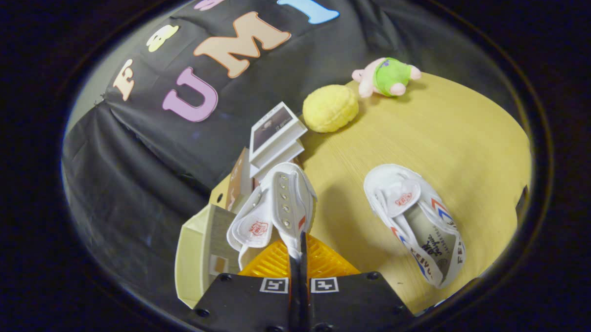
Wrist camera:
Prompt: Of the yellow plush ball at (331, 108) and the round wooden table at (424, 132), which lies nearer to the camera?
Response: round wooden table

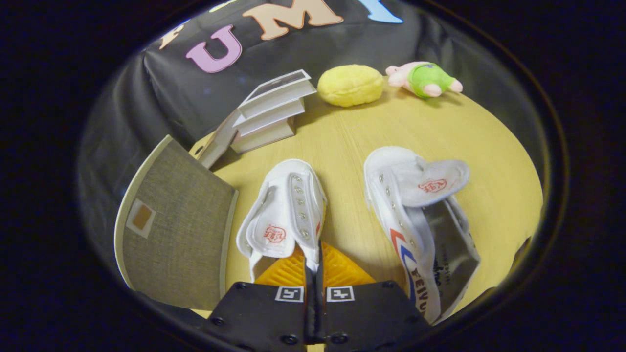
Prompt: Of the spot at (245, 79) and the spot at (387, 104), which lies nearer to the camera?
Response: spot at (387, 104)

